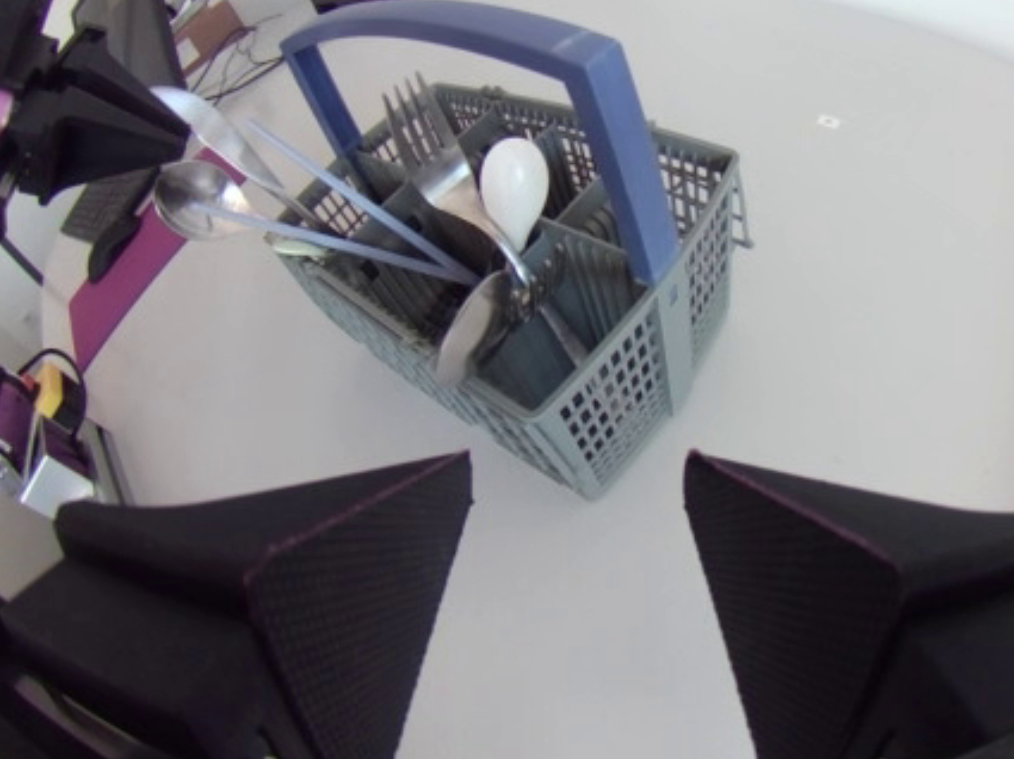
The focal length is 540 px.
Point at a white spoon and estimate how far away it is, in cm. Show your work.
Location: (518, 173)
Edge pixels: (514, 137), (514, 249)
Size in pixels = 249 − 137 = 112 px
Actual size ≈ 4.7 cm
Distance = focal length × actual size / size in pixels = 540 × 4.7 / 112 = 22.7 cm
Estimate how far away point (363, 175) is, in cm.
32.0
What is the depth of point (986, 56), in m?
0.43
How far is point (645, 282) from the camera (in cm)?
19.6
